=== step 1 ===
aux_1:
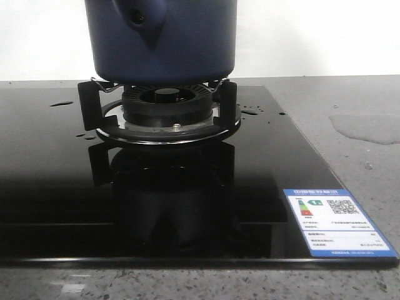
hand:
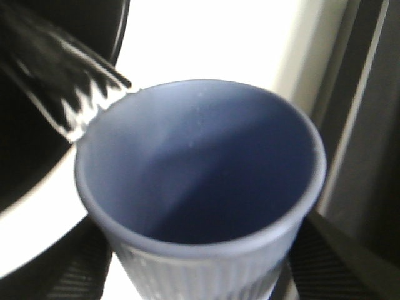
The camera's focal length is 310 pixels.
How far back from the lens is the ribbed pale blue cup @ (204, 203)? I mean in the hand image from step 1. 6.1in
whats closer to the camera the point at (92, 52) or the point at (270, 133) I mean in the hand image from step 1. the point at (270, 133)
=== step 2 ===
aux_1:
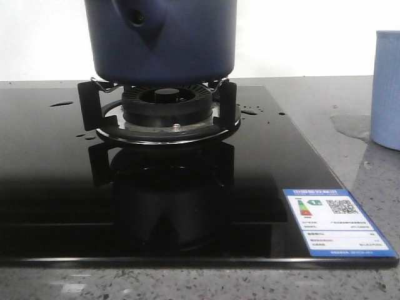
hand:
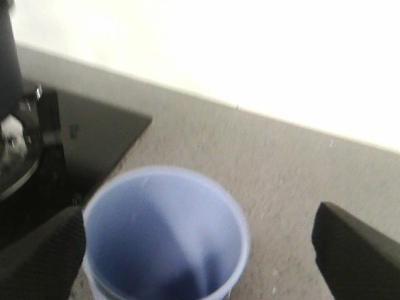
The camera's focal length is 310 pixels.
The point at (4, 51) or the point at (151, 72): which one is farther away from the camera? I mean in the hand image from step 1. the point at (151, 72)
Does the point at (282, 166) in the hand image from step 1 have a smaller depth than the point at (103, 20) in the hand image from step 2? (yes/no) yes
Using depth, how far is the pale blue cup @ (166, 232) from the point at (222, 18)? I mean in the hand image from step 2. 12.8in
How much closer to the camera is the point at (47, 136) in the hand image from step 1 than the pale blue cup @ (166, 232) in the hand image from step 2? 2.2in
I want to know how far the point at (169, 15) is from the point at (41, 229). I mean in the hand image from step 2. 16.0in
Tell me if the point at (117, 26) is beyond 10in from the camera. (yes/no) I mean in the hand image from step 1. no
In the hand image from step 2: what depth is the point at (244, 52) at 17.6in
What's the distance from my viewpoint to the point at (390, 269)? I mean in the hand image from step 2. 2.9in
